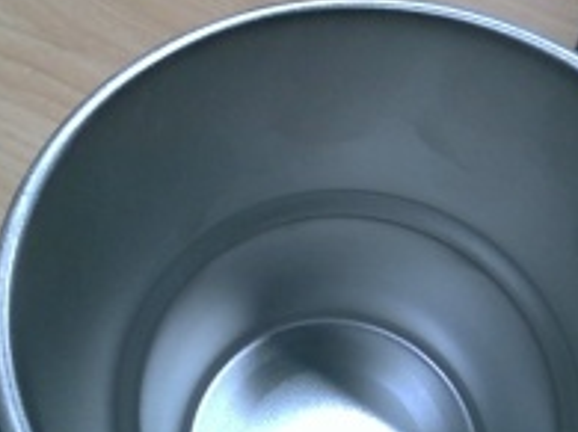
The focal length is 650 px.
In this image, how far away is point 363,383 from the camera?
0.110 metres

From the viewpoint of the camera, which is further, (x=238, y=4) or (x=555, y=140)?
(x=238, y=4)

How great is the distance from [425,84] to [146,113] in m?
0.032

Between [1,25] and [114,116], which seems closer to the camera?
[114,116]

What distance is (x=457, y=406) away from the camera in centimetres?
9.7

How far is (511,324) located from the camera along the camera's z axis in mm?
86

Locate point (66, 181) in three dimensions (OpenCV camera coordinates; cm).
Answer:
(-2.2, -0.3, 6.4)

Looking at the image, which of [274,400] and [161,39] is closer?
[274,400]

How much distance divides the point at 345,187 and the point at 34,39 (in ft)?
0.643

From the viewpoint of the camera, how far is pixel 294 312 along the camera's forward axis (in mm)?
109

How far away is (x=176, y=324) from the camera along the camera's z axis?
9.1cm

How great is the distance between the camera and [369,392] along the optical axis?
109mm

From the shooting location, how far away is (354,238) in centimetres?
9.4

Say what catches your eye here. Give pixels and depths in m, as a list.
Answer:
- shiny steel cup (363, 350): 0.110 m

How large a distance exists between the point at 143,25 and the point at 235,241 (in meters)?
0.179

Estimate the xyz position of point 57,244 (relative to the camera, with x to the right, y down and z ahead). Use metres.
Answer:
(-0.023, 0.003, 0.064)

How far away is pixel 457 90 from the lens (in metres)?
0.075
